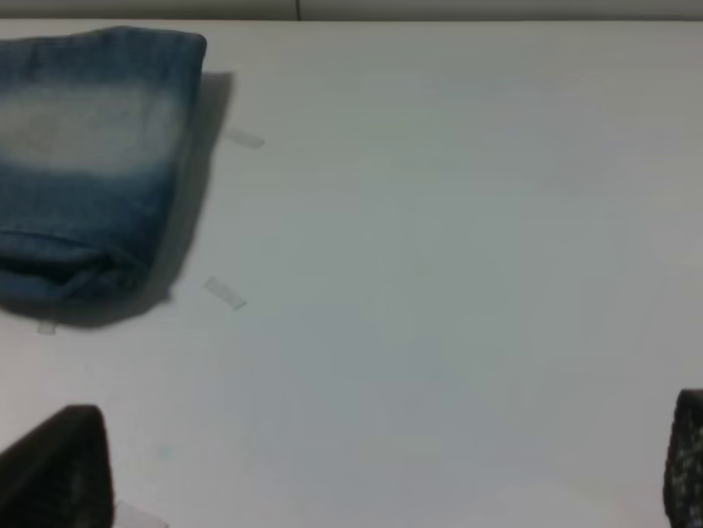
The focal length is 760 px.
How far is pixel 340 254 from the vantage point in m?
0.485

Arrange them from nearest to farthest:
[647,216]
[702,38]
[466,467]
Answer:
[466,467] → [647,216] → [702,38]

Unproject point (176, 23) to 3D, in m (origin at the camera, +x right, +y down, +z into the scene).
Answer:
(-0.152, -0.209, 0.670)

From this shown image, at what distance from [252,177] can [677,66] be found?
353mm

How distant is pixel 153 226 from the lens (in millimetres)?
475

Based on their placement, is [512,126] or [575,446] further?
[512,126]

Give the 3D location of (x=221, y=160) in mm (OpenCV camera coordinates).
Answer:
(-92, -74, 546)

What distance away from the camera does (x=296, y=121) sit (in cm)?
57.5

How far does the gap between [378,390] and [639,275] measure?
0.588 ft

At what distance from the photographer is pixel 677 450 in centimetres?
12.0

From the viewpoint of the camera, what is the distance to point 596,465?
15.11 inches

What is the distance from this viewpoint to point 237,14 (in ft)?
2.216

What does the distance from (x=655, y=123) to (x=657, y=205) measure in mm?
89

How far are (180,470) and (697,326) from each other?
296mm

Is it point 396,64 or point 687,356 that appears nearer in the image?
point 687,356

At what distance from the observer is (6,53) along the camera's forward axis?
56.5 cm

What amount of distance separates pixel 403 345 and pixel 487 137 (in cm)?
19.7

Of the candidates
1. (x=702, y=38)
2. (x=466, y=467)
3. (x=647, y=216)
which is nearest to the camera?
(x=466, y=467)

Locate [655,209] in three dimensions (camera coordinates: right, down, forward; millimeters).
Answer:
(201, -36, 505)

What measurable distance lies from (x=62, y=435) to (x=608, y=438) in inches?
13.55

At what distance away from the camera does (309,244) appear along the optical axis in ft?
1.614

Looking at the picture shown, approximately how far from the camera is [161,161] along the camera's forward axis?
0.505 m

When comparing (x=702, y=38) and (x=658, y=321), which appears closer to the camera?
(x=658, y=321)
